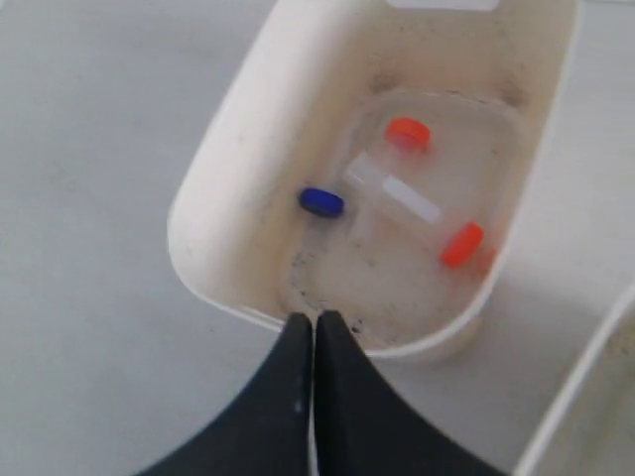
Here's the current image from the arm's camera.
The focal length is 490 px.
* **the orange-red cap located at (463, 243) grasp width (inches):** 0.7
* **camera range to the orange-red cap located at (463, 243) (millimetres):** 339
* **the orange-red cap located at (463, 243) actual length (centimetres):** 3.5
